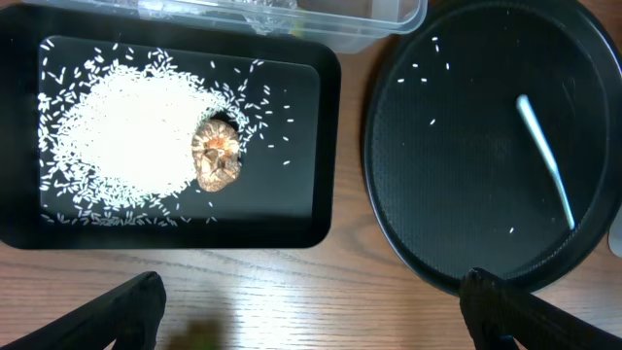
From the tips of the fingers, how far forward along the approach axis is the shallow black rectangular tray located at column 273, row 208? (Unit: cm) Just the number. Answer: 20
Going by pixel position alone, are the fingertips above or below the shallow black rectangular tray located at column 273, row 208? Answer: below
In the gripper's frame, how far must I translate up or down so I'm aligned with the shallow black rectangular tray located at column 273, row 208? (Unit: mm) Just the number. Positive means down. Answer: +101
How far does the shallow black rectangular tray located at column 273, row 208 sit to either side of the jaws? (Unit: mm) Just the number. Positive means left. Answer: +41
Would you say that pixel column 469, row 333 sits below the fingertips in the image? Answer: yes
